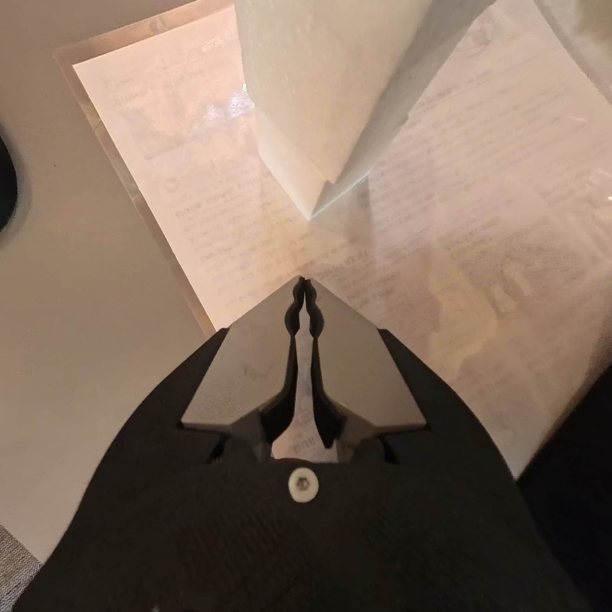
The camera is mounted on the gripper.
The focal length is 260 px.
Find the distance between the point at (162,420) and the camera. The camera is 65 mm from the point at (162,420).
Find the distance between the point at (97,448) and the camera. The camera is 140 mm from the point at (97,448).
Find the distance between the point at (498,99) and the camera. The camera is 165 mm from the point at (498,99).
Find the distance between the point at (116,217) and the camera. The camera is 142 mm from the point at (116,217).
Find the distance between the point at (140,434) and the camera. The camera is 62 mm from the point at (140,434).
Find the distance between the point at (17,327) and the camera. The camera is 136 mm from the point at (17,327).
